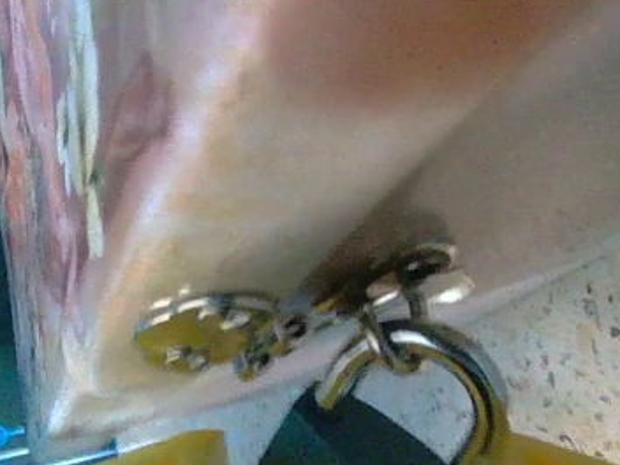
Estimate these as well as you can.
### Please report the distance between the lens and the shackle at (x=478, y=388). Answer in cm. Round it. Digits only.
8

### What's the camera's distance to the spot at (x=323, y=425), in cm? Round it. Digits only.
9

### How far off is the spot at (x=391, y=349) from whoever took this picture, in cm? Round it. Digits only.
8

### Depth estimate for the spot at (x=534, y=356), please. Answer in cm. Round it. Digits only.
14

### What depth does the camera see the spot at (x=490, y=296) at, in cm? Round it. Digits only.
13

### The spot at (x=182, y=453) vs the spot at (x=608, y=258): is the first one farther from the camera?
no

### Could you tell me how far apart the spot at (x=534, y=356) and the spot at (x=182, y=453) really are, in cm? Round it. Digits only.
8

